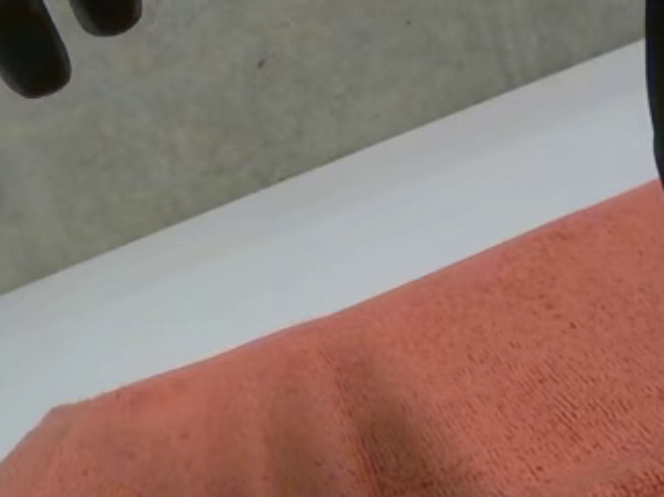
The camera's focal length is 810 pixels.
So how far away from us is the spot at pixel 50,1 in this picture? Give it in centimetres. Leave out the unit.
64.8
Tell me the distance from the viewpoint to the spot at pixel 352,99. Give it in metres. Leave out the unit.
0.708
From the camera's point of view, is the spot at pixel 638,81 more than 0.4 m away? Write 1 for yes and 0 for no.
1
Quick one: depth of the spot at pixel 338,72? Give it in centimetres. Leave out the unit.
70.0
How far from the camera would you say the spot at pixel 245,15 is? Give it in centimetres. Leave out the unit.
67.6
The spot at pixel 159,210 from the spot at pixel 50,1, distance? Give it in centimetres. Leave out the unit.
18.7
